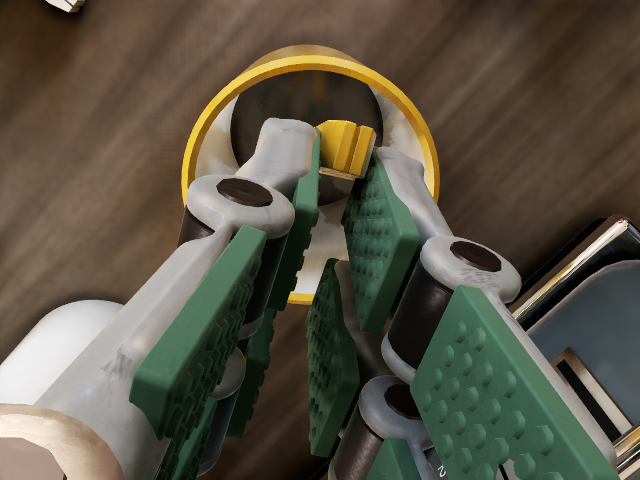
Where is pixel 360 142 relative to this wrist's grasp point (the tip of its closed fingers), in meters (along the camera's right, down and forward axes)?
(0.010, -0.025, -0.009)

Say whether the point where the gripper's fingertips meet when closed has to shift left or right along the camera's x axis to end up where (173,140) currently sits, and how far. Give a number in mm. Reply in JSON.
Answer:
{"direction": "left", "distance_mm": 65}

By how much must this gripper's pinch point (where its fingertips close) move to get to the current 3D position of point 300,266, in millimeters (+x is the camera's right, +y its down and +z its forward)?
(-2, -2, -31)

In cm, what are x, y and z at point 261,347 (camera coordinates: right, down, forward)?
(-1.1, 1.9, 10.7)

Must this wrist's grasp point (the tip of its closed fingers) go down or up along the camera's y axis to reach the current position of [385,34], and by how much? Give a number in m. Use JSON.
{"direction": "up", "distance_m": 0.094}

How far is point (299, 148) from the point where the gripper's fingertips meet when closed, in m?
0.028

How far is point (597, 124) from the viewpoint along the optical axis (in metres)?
0.274

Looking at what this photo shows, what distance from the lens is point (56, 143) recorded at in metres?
0.269

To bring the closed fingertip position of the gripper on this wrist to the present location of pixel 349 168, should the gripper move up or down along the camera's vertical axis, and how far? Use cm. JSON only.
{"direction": "up", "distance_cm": 2.0}

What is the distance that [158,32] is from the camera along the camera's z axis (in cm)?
25.3

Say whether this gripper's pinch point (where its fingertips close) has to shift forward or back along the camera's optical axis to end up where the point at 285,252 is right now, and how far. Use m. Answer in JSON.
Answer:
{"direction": "back", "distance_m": 0.034}

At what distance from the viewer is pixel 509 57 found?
0.860ft

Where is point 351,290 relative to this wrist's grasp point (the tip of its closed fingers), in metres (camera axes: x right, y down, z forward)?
(0.008, 0.005, 0.005)

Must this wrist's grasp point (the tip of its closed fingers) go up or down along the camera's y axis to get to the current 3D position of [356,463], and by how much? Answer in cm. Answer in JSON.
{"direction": "down", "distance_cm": 3.3}

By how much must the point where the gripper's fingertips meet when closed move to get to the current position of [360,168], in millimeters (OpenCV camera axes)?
(10, -20, -9)

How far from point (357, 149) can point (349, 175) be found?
0.038ft

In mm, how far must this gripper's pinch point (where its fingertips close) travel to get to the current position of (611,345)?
145

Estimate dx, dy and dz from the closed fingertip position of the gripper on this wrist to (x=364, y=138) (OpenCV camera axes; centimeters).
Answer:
(1.0, -2.6, -0.9)
